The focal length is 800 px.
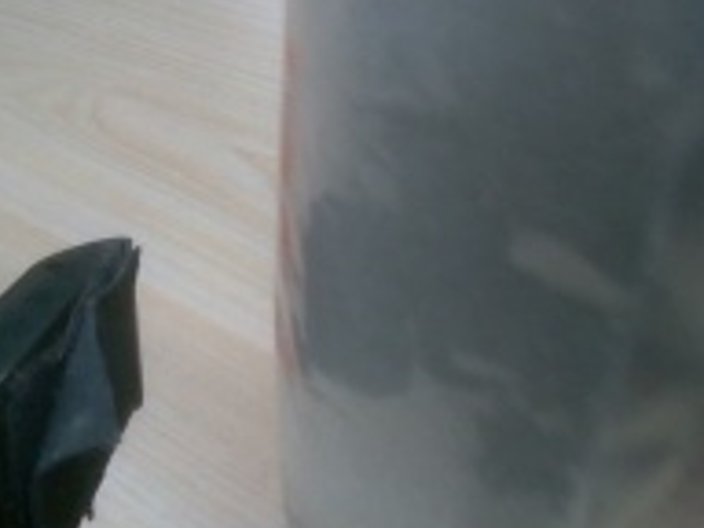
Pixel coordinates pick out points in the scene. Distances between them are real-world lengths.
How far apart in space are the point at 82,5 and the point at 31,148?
0.440 feet

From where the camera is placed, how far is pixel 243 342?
196mm

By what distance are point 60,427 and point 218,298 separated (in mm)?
134

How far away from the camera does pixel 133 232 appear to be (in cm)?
23.3

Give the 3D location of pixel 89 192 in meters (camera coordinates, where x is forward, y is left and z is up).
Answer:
(0.249, 0.083, 0.023)

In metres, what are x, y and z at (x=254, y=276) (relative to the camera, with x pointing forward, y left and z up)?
(0.216, 0.026, -0.003)

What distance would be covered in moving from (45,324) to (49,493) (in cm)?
1.6

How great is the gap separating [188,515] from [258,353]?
0.149 feet

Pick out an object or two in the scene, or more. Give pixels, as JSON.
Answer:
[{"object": "blurred pouch", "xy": [551, 247]}]

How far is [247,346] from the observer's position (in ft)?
0.64

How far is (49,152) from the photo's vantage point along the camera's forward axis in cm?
27.0

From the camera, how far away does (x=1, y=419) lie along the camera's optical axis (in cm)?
6.6

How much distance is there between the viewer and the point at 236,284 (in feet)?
0.70

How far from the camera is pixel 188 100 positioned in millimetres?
297

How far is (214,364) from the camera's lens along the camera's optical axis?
0.19 meters
